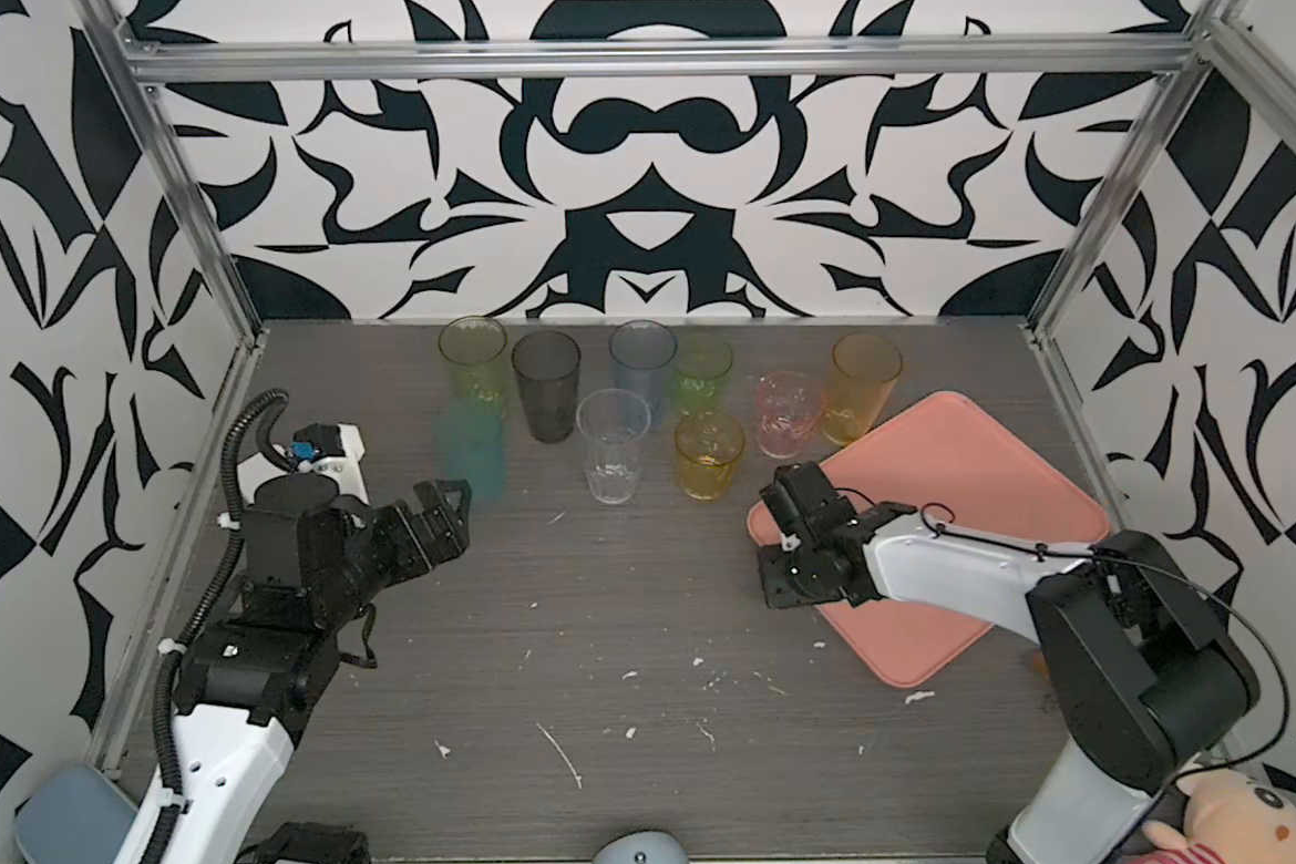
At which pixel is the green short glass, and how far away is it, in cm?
(701, 362), 107.4 cm
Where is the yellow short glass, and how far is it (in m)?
(707, 444), 1.046 m
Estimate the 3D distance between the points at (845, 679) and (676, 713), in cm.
18.7
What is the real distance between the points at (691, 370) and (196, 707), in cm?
70.9
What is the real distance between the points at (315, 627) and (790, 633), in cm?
54.7
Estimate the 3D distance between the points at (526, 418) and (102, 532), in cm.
50.5
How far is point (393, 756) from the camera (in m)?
0.854
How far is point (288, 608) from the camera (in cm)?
57.1
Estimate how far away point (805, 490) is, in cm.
78.1
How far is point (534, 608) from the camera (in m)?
0.956
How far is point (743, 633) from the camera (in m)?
0.941
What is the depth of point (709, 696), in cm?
89.2
